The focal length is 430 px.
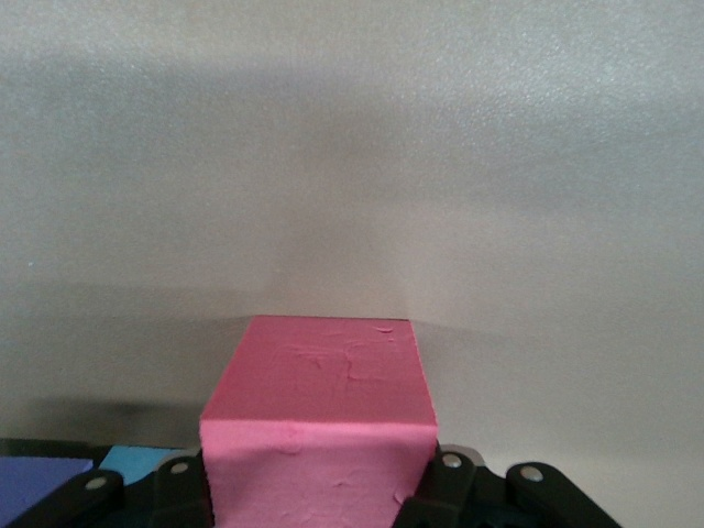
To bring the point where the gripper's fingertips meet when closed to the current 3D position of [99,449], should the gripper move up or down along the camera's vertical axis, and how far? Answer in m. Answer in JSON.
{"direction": "down", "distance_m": 0.019}

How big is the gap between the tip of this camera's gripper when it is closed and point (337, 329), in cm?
4.0

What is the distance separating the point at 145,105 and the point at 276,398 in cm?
9.8

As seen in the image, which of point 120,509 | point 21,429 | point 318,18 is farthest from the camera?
point 21,429

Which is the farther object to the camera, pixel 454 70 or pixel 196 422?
pixel 196 422

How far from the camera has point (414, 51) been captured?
12.7 cm

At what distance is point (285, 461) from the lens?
106 millimetres

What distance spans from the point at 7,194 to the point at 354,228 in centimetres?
11.6

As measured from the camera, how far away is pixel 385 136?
0.14 m

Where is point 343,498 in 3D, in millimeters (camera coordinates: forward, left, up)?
(110, 3, -61)

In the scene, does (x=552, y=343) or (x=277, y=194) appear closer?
(x=277, y=194)

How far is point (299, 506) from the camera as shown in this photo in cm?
11.1

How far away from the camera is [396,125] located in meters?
0.14

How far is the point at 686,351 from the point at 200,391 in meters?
0.20

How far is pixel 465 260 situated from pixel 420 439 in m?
0.07

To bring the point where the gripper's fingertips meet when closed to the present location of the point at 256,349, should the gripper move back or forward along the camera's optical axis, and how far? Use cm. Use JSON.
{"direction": "back", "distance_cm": 3.0}

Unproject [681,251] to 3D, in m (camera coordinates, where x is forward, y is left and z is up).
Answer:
(0.152, -0.118, 0.005)

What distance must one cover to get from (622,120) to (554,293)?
6.2 cm

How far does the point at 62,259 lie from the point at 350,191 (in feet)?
0.34

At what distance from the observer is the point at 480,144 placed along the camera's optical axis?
137 millimetres

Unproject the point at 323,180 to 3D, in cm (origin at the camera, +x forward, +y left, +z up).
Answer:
(14.0, 1.0, 2.8)

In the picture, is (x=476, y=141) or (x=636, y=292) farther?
(x=636, y=292)

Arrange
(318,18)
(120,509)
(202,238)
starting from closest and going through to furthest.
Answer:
1. (120,509)
2. (318,18)
3. (202,238)

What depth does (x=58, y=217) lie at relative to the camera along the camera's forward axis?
0.470 ft

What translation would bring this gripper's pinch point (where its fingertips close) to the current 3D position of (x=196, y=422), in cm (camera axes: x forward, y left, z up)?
(1.2, 5.5, -0.6)

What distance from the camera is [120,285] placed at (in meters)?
0.15

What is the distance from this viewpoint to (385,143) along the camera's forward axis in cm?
13.6
